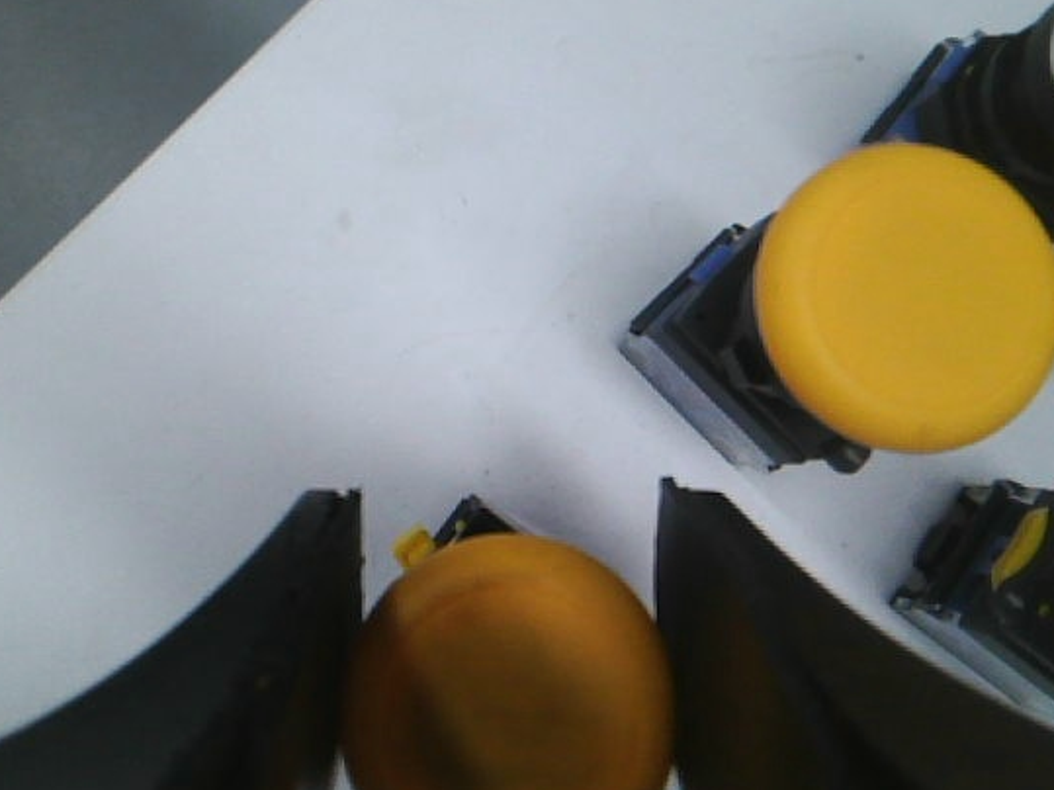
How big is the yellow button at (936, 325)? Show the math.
Real size ≈ 3.7 cm
Edge pixels: (800, 189), (1020, 409)
Size in pixels = sqrt((1020 - 800)^2 + (409 - 189)^2) = 311 px
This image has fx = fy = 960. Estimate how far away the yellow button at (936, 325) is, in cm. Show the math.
Depth = focal length * real size / size in pixels = 960 * 3.7 / 311 = 11.4 cm
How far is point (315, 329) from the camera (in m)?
0.183
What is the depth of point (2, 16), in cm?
96.0
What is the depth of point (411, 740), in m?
0.103
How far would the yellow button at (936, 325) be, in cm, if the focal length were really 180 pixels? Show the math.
Depth = focal length * real size / size in pixels = 180 * 3.7 / 311 = 2.1 cm
